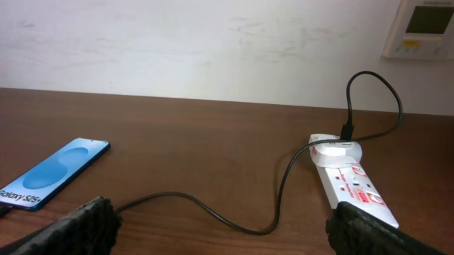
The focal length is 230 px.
### Do we move right or left to line up with the phone?
left

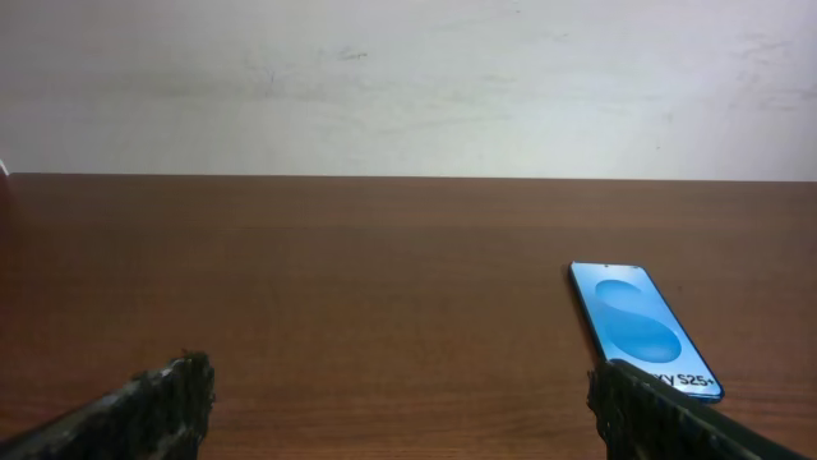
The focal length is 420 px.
### Do we move right or left to line up with the phone?
right

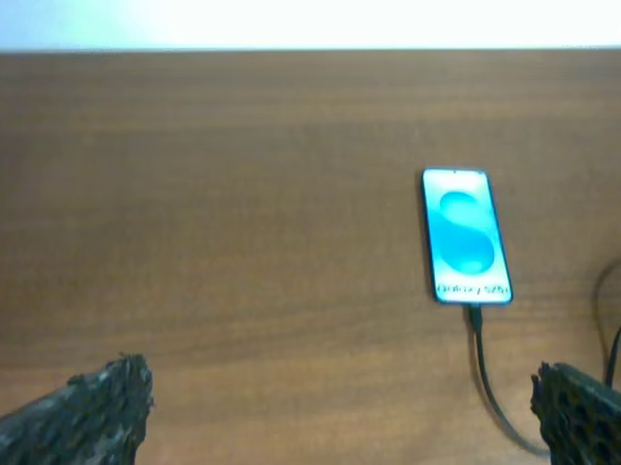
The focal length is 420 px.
### Do we move right or left to line up with the phone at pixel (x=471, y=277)?
right

